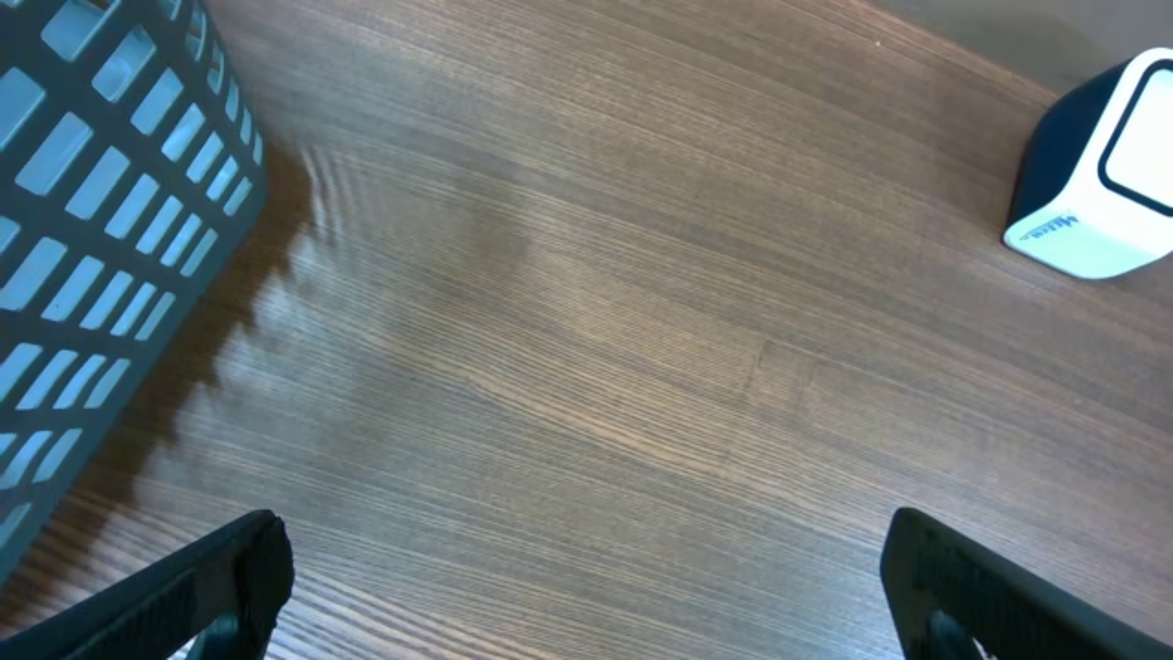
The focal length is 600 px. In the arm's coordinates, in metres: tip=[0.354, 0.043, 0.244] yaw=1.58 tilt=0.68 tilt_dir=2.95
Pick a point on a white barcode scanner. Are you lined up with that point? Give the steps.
White barcode scanner: at (1093, 193)
Going straight down, the gripper lands at: (515, 478)
Offset right in the picture ≈ 0.353 m
Offset up in the picture ≈ 0.177 m
Picture right, in the arm's axes = (cos(yaw), sin(yaw)) = (cos(1.58), sin(1.58)) = (-0.009, 1.000)
Picture up, in the arm's axes = (-sin(yaw), cos(yaw)) = (-1.000, -0.009)
Move = offset right × picture right + offset up × picture up = 0.353 × (-0.009, 1.000) + 0.177 × (-1.000, -0.009) = (-0.180, 0.351) m
New position = tip + move = (0.354, 0.043) + (-0.180, 0.351) = (0.174, 0.394) m
Distance to move = √((-0.180)² + 0.351²) = 0.394 m
Lined up (within 0.02 m)? 0.394 ≥ 0.02, so no
